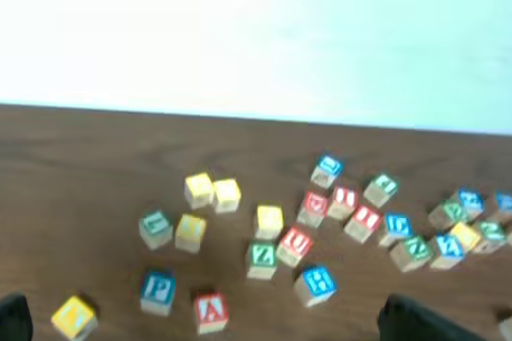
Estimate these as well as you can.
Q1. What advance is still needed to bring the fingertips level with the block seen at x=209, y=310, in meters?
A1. 0.206 meters

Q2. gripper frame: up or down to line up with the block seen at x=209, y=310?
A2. down

